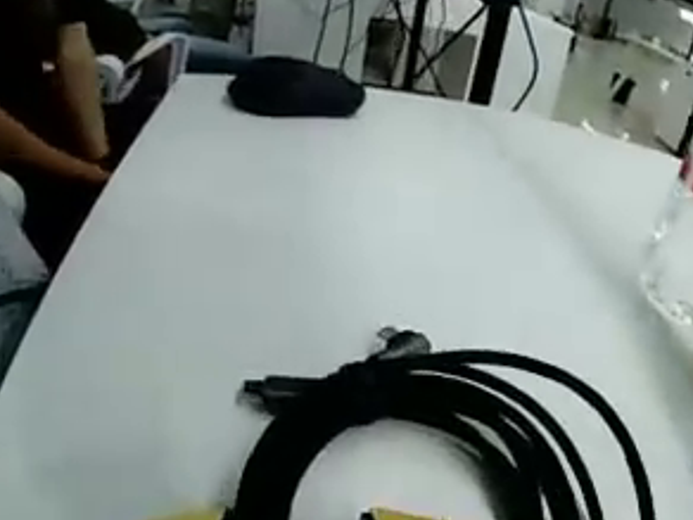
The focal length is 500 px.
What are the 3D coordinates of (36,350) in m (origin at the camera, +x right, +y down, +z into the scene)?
(-0.106, 0.030, 0.147)

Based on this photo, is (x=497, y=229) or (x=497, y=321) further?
(x=497, y=229)

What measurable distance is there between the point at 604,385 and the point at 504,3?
2.077ft

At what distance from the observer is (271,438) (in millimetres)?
125

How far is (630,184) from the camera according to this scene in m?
0.377

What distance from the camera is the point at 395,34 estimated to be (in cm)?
161.2

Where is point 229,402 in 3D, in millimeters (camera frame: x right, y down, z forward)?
(-36, 44, 147)

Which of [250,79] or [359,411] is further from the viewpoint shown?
[250,79]

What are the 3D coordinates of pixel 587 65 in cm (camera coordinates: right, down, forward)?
(259.9, -210.3, 466.4)

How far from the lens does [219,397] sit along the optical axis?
0.148 meters

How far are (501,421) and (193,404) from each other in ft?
0.312

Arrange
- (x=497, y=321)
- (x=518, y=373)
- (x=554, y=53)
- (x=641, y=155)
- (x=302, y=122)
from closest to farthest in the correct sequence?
(x=518, y=373)
(x=497, y=321)
(x=302, y=122)
(x=641, y=155)
(x=554, y=53)

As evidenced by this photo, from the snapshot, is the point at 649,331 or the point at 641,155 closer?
the point at 649,331

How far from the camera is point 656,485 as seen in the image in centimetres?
14.3

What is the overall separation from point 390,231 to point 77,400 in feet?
0.523

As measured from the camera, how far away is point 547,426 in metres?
0.145

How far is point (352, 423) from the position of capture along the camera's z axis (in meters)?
0.139

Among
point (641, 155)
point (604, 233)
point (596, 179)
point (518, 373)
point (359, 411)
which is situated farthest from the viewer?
point (641, 155)

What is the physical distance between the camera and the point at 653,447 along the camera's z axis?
15.7cm

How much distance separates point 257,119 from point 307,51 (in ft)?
4.509

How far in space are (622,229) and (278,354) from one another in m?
0.255

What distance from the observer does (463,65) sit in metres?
1.820

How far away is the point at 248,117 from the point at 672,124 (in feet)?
13.874
